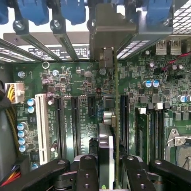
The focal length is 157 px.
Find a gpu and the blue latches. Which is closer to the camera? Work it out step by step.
Gpu: pixel (107, 153), depth ~ 11.6 cm
Blue latches: pixel (35, 9), depth ~ 7.2 cm
Compare the depths: 7.2 < 11.6
Answer: blue latches
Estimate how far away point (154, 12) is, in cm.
7.8
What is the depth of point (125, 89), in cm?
19.8
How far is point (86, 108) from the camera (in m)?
0.20
